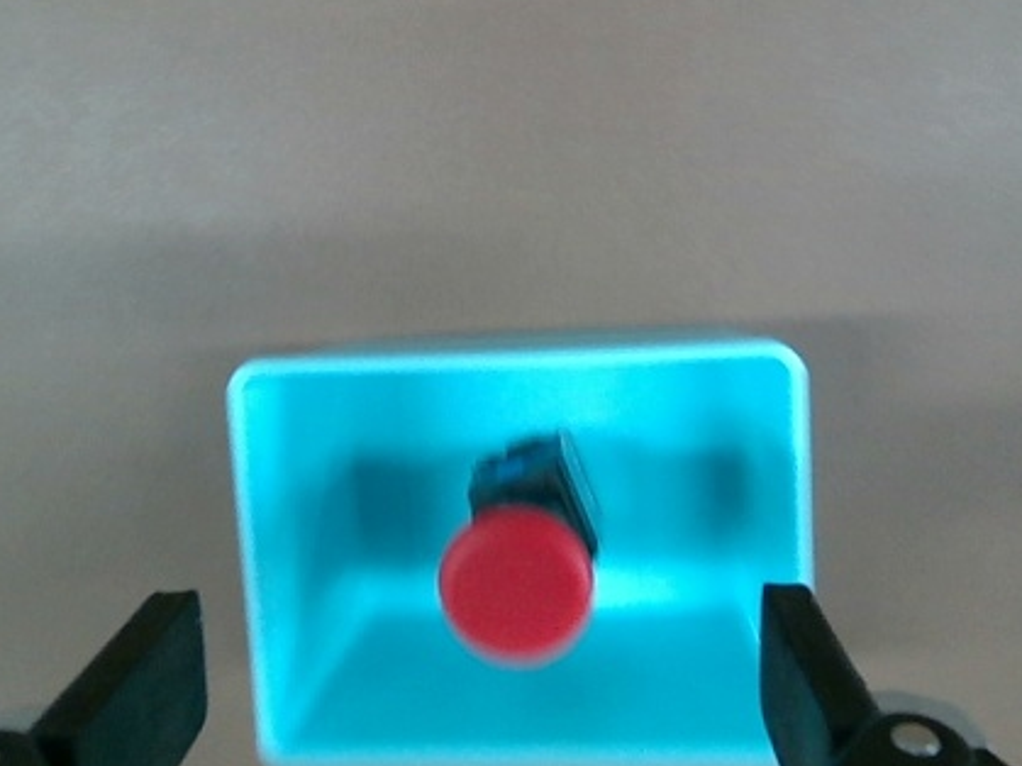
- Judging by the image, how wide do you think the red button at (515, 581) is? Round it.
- Best guess: 4 centimetres.
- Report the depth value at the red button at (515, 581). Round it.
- About 23 centimetres.
